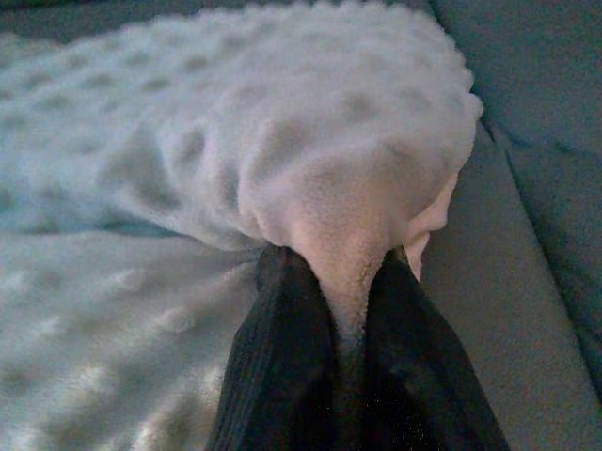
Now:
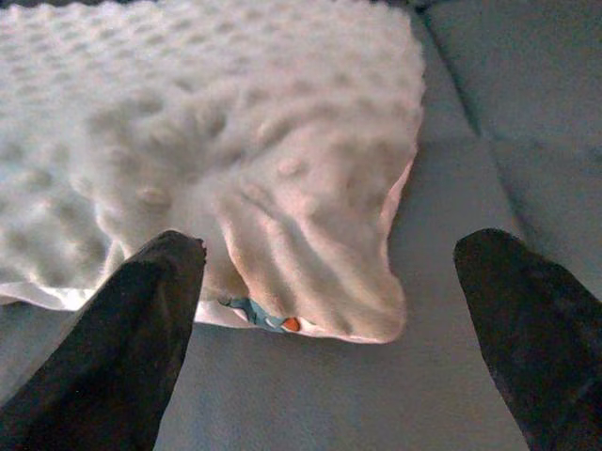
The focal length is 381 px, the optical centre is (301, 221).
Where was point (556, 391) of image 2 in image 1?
on the gripper
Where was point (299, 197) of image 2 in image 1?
moved
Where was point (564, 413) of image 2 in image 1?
on the gripper
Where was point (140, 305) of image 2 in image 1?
on the gripper
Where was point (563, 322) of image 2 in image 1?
on the gripper
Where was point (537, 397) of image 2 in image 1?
on the gripper
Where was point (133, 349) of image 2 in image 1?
on the gripper
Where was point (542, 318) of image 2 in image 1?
on the gripper
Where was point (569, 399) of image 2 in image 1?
on the gripper
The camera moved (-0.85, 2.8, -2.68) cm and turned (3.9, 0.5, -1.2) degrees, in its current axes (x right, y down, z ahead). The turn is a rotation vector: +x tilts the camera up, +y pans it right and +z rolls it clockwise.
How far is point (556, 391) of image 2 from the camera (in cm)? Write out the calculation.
In image 1: it moves with the camera, so can't triangulate
Estimated depth ≈ 6.3 cm
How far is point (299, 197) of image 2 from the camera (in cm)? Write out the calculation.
In image 1: it moved, so can't triangulate
Estimated depth ≈ 11.7 cm
